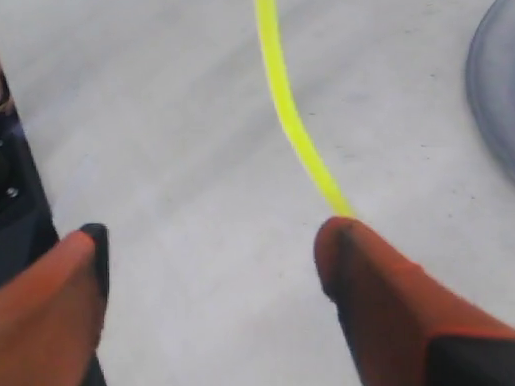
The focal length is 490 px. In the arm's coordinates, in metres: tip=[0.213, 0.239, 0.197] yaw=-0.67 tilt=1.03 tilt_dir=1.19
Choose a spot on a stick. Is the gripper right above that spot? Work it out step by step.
Stick: at (274, 59)
Where the gripper would land: (376, 383)
Gap right in the image ≈ -0.049 m
Gap up in the image ≈ 0.268 m
Image right, in the arm's axes = (cos(yaw), sin(yaw)) = (cos(-0.67), sin(-0.67)) = (0.784, -0.621)
Image up, in the arm's axes = (-sin(yaw), cos(yaw)) = (0.621, 0.784)
Move = gap right × image right + gap up × image up = -0.049 × (0.784, -0.621) + 0.268 × (0.621, 0.784) = (0.128, 0.241) m
New position = tip + move = (0.213, 0.239) + (0.128, 0.241) = (0.341, 0.480) m
Distance to move = √(0.128² + 0.241²) = 0.273 m
Lined up (within 0.02 m)? 0.273 ≥ 0.02, so no
